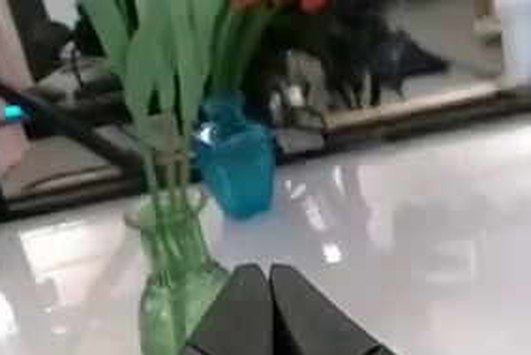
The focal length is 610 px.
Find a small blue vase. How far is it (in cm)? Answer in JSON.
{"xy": [231, 143], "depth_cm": 62.4}
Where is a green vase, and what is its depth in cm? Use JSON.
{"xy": [186, 275], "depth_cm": 36.5}
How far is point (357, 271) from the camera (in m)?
0.506
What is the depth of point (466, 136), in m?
0.742
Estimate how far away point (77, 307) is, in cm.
55.8
